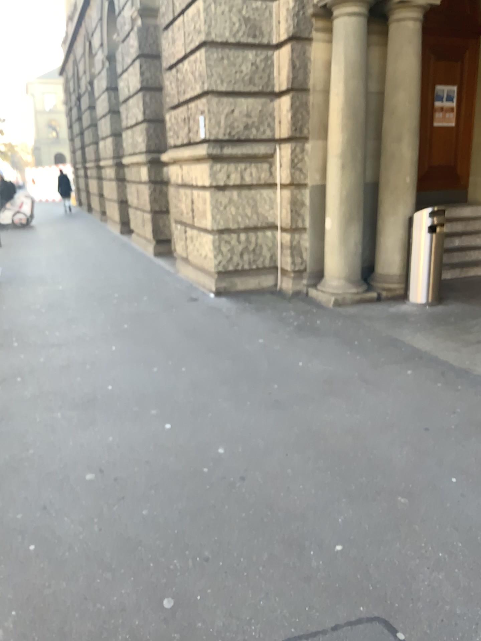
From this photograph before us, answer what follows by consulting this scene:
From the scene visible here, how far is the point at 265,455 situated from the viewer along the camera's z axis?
2941 millimetres

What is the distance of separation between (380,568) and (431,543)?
281 mm

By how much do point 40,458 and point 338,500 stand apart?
1.60 meters

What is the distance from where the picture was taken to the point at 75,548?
2232 millimetres

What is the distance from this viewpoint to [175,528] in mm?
2350

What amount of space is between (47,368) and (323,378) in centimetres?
214

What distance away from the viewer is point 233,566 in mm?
2127

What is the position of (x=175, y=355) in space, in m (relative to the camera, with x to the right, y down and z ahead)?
(-0.53, 0.35, 4.44)

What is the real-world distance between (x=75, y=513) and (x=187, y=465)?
63cm

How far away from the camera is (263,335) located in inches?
192

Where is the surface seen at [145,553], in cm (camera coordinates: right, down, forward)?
(-38, 98, 220)

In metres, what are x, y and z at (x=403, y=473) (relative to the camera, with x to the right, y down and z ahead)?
(0.83, 0.81, 2.74)

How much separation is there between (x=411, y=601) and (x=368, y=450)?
3.44 feet

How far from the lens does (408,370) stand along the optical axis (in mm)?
4031

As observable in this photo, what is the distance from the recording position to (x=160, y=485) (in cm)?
267

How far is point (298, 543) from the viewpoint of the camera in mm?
2248

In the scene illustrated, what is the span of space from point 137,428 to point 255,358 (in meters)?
1.37

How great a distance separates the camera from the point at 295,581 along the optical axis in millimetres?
2053
